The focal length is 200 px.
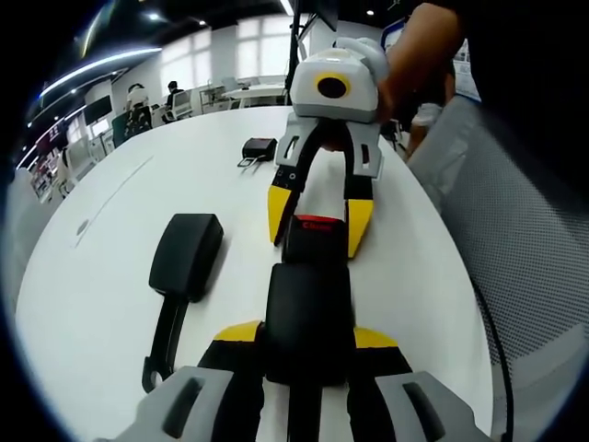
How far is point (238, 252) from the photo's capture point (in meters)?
0.17

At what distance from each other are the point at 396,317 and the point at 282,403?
10.2 cm

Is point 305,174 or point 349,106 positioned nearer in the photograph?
point 349,106

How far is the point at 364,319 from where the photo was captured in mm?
129

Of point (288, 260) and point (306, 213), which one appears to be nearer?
point (288, 260)

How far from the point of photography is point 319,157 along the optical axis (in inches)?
11.69

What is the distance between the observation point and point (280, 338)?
9.2 cm

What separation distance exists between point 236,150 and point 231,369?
351 millimetres

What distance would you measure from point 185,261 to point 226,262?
4.0 cm

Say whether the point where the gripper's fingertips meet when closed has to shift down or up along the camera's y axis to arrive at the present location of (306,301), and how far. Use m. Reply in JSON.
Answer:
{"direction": "up", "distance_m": 0.023}

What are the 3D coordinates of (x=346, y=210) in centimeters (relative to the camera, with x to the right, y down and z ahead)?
(3.5, -2.3, 16.0)

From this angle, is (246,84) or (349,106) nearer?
(349,106)

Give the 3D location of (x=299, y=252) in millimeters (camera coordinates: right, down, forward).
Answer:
(-4, 11, 141)

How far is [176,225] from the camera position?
144 millimetres

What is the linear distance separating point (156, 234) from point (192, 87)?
5.00 m

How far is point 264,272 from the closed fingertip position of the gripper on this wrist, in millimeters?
61

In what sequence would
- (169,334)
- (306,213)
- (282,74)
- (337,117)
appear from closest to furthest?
(169,334)
(337,117)
(306,213)
(282,74)

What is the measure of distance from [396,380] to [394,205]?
0.21 meters

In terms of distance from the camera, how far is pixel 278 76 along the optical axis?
9.928 feet

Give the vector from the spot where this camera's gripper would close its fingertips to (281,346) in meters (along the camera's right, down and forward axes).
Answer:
(-0.016, -0.002, -0.026)

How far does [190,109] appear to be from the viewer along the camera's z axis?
3.03 meters

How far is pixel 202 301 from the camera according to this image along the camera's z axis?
0.436 ft

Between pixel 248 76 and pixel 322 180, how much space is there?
452.6cm

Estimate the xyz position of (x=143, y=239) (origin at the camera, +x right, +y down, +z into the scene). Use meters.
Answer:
(-0.191, 0.003, 0.171)

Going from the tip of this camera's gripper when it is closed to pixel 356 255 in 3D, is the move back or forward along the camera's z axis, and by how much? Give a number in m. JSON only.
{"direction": "forward", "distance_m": 0.053}

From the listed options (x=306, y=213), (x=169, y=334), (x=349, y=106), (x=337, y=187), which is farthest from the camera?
(x=337, y=187)

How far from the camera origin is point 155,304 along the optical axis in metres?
0.12
